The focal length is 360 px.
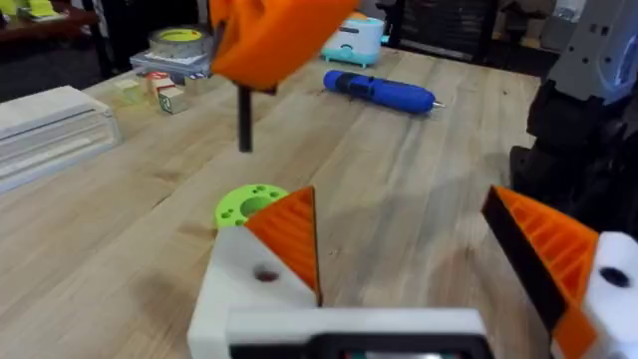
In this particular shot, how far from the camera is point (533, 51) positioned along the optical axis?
177.1cm

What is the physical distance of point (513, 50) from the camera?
69.62 inches

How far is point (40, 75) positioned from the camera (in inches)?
102.94

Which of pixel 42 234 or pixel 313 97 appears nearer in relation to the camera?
pixel 42 234

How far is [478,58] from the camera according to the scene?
1.63 m

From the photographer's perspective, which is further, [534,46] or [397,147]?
[534,46]

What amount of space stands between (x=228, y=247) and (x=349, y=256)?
0.24 metres

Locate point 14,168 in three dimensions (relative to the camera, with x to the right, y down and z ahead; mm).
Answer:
(-353, -18, 424)

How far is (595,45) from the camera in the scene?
34.2 cm

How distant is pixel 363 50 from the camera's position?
78.3 centimetres

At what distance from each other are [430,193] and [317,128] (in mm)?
209

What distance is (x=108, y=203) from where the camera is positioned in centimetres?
40.5

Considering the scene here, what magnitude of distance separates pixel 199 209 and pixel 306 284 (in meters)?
0.31

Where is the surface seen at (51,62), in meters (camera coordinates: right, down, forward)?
(-2.063, -0.940, 2.825)

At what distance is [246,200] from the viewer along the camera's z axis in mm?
400

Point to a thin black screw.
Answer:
(244, 119)

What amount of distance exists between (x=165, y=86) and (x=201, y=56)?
13.6 cm
